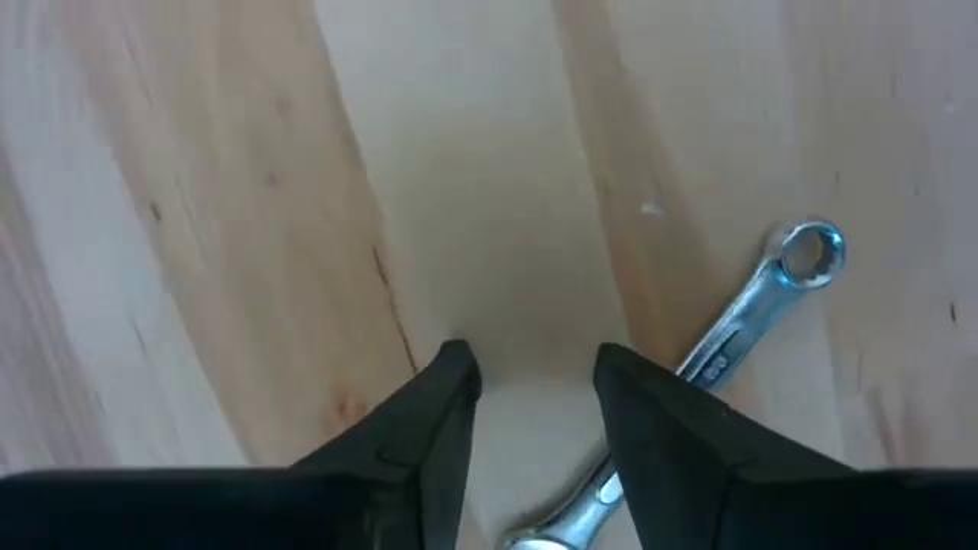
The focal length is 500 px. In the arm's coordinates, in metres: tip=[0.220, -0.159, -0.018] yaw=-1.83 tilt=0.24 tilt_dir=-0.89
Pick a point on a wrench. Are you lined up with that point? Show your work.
Wrench: at (734, 344)
Spot straight below the gripper: (539, 365)
Error right in the picture: about 0.040 m
Error up in the picture: about 0.006 m
Picture right, in the arm's axes = (cos(yaw), sin(yaw)) = (cos(-1.83), sin(-1.83)) = (-0.256, -0.967)
Picture up, in the arm's axes = (-sin(yaw), cos(yaw)) = (0.967, -0.256)
Move = error right * picture right + error up * picture up = 0.040 * (-0.256, -0.967) + 0.006 * (0.967, -0.256) = (-0.004, -0.040) m
Target = tip + move = (0.220, -0.159) + (-0.004, -0.040) = (0.216, -0.199) m
Distance to move = sqrt((-0.004)^2 + (-0.040)^2) = 0.040 m
Lined up (within 0.02 m)? 0.040 >= 0.02, so no
